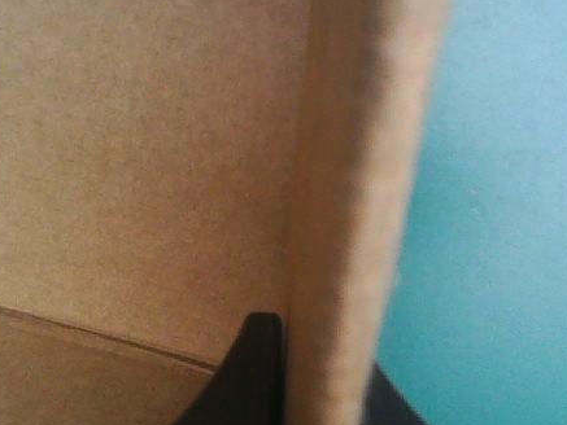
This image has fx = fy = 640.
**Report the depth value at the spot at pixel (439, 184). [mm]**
Approx. 194 mm.

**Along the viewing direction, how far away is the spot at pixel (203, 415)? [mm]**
Approx. 85 mm.

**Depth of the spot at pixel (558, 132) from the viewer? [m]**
Approx. 0.187 m.

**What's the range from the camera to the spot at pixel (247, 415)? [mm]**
Approx. 84 mm.

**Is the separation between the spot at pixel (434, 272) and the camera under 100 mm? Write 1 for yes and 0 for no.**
0

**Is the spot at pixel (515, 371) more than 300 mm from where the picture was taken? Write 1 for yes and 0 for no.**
0

